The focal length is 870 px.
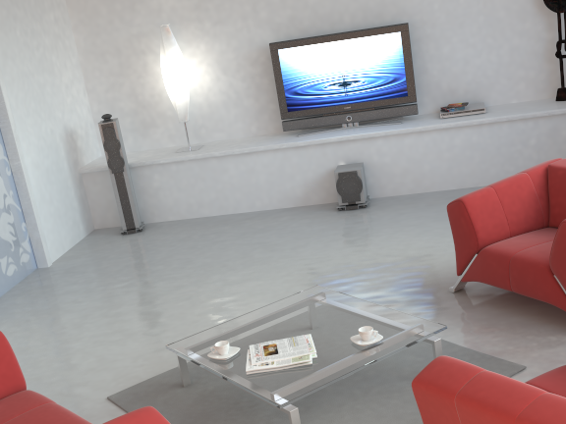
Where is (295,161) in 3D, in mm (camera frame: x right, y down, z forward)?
(122, -490, 8563)

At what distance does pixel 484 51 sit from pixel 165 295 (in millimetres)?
4059

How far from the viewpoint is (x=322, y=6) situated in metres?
8.70

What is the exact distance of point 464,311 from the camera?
5.46 m

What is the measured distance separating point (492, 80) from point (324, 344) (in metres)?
4.84

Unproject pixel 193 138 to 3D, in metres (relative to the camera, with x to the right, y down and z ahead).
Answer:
(-0.95, -0.77, 9.31)

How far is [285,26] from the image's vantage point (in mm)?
8818

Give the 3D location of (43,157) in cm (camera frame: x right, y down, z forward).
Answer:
(-222, -50, 824)

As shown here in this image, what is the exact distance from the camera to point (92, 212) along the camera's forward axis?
9.09 metres

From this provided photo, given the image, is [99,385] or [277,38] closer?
[99,385]

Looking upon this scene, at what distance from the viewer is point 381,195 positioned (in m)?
8.51

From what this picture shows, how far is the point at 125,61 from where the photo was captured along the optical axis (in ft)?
30.2

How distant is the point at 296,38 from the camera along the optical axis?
8.83m

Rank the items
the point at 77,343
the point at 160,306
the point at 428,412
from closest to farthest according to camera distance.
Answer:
1. the point at 428,412
2. the point at 77,343
3. the point at 160,306

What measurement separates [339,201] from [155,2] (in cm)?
279

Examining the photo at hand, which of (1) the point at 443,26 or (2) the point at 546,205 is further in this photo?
(1) the point at 443,26

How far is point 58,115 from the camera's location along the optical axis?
865 centimetres

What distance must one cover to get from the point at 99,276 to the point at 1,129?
5.10 ft

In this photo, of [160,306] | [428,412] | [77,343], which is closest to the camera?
[428,412]

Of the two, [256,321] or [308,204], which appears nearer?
[256,321]

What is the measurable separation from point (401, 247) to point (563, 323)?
202 cm

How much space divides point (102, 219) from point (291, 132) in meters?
2.15

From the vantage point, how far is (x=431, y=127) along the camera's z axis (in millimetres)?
8189
